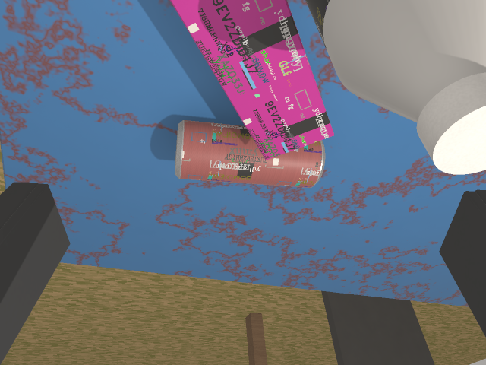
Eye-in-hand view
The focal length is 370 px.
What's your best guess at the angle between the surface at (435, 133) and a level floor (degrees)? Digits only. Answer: 90
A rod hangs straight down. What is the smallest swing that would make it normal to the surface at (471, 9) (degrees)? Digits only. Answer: 65
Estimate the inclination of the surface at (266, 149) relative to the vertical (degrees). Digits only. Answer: 90
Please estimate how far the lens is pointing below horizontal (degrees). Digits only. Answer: 40
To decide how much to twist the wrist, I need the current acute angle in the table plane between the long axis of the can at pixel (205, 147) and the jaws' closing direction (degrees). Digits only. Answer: 12
